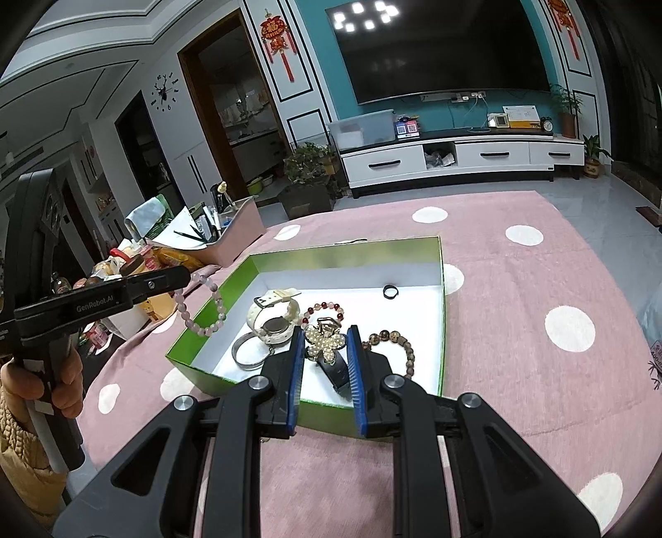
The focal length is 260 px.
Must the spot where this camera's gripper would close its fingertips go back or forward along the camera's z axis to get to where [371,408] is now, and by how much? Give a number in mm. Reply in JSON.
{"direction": "back", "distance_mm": 62}

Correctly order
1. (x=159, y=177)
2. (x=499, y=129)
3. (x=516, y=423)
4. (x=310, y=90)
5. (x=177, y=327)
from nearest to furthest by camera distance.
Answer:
1. (x=516, y=423)
2. (x=177, y=327)
3. (x=499, y=129)
4. (x=310, y=90)
5. (x=159, y=177)

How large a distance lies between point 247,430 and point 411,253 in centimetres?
27.3

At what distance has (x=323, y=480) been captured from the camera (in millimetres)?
157

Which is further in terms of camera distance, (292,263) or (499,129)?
(499,129)

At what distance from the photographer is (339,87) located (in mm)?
1681

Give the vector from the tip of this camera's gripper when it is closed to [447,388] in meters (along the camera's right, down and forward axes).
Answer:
(0.108, 0.073, 0.066)

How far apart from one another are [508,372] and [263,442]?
24.3cm

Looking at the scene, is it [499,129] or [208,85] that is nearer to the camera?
[499,129]

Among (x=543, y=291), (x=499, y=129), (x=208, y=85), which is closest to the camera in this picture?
(x=543, y=291)

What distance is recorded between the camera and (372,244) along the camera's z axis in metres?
0.302

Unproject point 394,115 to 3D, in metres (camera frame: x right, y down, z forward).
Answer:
(0.472, -1.091, 1.530)

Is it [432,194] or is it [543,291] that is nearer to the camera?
[543,291]

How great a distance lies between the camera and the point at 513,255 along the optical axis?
300mm

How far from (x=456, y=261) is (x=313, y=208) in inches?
64.46

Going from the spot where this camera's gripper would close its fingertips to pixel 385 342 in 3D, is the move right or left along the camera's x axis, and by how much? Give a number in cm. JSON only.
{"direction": "right", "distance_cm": 6.2}

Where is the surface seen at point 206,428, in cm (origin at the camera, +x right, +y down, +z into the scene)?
(-3.6, 4.8, 5.9)

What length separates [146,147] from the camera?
2945 millimetres

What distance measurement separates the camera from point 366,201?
1837 mm

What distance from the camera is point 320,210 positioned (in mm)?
1879

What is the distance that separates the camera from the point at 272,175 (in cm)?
358.3

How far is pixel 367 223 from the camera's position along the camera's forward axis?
0.516 meters

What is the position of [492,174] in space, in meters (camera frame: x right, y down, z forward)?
(1.214, -0.696, 1.489)

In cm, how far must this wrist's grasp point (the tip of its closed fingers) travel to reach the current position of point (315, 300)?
23.2

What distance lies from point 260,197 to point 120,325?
286.0 centimetres

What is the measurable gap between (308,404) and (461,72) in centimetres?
217.6

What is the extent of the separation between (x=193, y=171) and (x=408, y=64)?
2.499 meters
